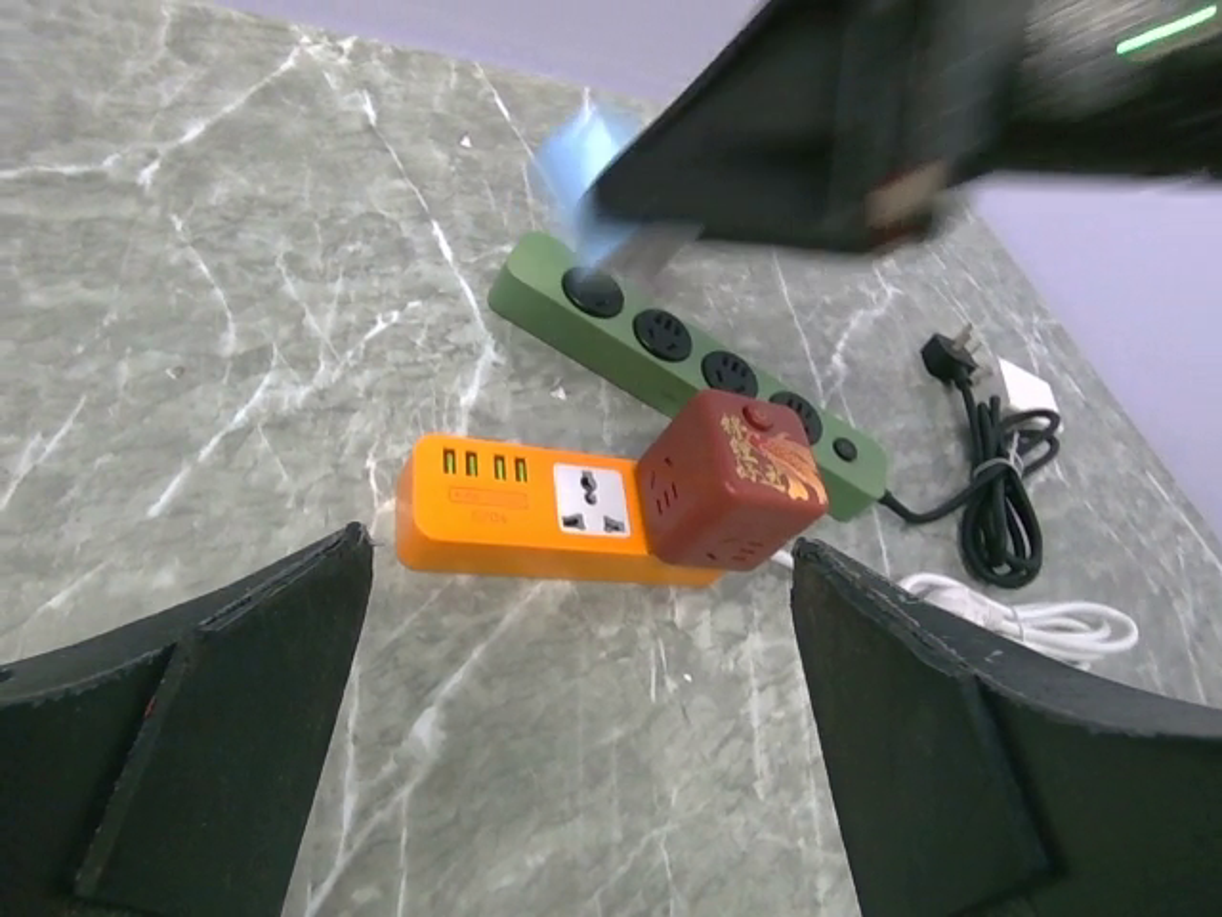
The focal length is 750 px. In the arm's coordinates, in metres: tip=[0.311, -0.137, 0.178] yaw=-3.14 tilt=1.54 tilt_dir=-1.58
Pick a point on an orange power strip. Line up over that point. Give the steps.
Orange power strip: at (485, 507)
Where the gripper would land: (397, 765)
Offset right in the picture ≈ 0.011 m
Offset up in the picture ≈ 0.095 m
Picture right, in the arm's axes = (cos(yaw), sin(yaw)) = (cos(-3.14), sin(-3.14)) = (-1.000, -0.002)
Picture up, in the arm's axes = (-sin(yaw), cos(yaw)) = (0.002, -1.000)
Move = offset right × picture right + offset up × picture up = 0.011 × (-1.000, -0.002) + 0.095 × (0.002, -1.000) = (-0.011, -0.095) m
New position = tip + move = (0.311, -0.137) + (-0.011, -0.095) = (0.300, -0.232) m
Length of the move = √((-0.011)² + (-0.095)²) = 0.096 m
Lined up already (within 0.02 m)? 0.096 ≥ 0.02, so no
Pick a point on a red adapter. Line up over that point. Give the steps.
Red adapter: at (728, 478)
Where the gripper would land: (397, 765)
Offset right in the picture ≈ 0.089 m
Offset up in the picture ≈ 0.096 m
Picture right, in the arm's axes = (cos(yaw), sin(yaw)) = (cos(-3.14), sin(-3.14)) = (-1.000, -0.002)
Picture up, in the arm's axes = (-sin(yaw), cos(yaw)) = (0.002, -1.000)
Move = offset right × picture right + offset up × picture up = 0.089 × (-1.000, -0.002) + 0.096 × (0.002, -1.000) = (-0.089, -0.096) m
New position = tip + move = (0.311, -0.137) + (-0.089, -0.096) = (0.222, -0.233) m
Length of the move = √((-0.089)² + (-0.096)²) = 0.131 m
Lined up already (within 0.02 m)? 0.131 ≥ 0.02, so no
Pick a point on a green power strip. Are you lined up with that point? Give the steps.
Green power strip: at (604, 325)
Where the gripper would land: (397, 765)
Offset right in the picture ≈ 0.060 m
Offset up in the picture ≈ 0.225 m
Picture right, in the arm's axes = (cos(yaw), sin(yaw)) = (cos(-3.14), sin(-3.14)) = (-1.000, -0.002)
Picture up, in the arm's axes = (-sin(yaw), cos(yaw)) = (0.002, -1.000)
Move = offset right × picture right + offset up × picture up = 0.060 × (-1.000, -0.002) + 0.225 × (0.002, -1.000) = (-0.060, -0.225) m
New position = tip + move = (0.311, -0.137) + (-0.060, -0.225) = (0.251, -0.362) m
Length of the move = √((-0.060)² + (-0.225)²) = 0.233 m
Lined up (within 0.02 m)? 0.233 ≥ 0.02, so no
